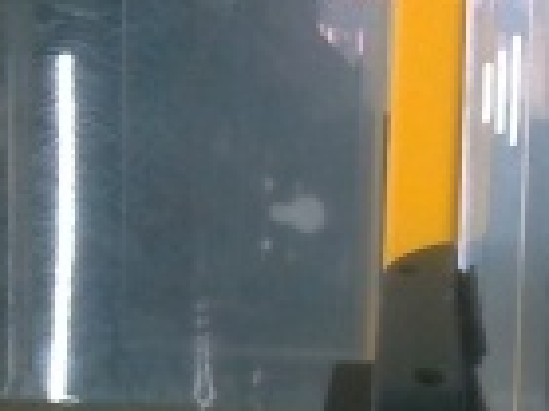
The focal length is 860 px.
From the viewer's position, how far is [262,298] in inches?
6.19

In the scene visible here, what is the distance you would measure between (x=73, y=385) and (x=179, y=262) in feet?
0.10

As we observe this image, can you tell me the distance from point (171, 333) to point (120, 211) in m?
0.02

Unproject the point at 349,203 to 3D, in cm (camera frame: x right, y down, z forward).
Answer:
(1.4, 0.0, 15.3)

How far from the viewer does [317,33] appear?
0.15m

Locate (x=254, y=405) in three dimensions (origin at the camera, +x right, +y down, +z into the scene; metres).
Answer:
(-0.003, 0.037, 0.158)

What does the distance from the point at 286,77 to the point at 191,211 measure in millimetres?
29

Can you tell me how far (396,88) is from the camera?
14.4 cm

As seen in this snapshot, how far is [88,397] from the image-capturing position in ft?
0.54

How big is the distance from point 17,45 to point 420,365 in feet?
0.36

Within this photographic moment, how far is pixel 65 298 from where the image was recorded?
16.4 centimetres

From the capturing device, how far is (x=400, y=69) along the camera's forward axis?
0.14 m

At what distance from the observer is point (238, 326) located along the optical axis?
15.8cm

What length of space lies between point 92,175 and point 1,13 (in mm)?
32

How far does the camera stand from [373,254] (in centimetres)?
15.2

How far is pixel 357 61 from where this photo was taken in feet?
0.50

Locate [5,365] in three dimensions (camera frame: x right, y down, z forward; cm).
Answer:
(-4.8, 3.0, 16.5)
